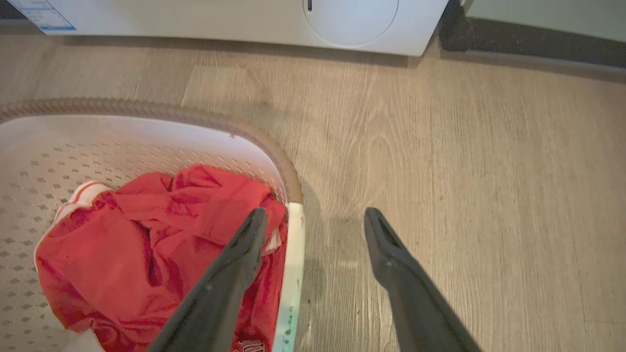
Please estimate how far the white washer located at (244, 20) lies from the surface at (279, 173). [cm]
25.9 centimeters or so.
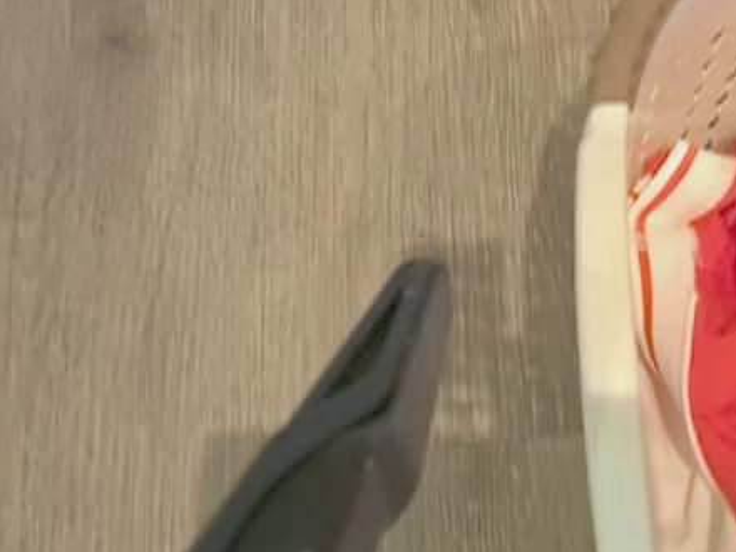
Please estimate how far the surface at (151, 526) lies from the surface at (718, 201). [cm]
22.1 centimeters or so.
